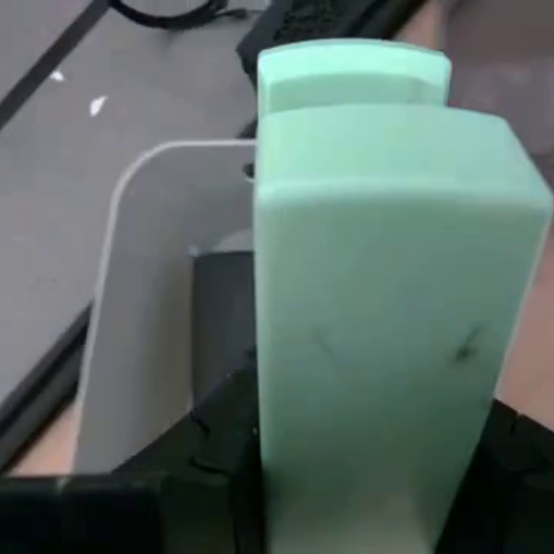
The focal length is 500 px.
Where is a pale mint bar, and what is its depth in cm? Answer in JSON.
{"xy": [403, 199], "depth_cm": 4.9}
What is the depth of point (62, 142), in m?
1.29
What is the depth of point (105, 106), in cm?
128.7
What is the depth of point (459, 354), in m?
0.06
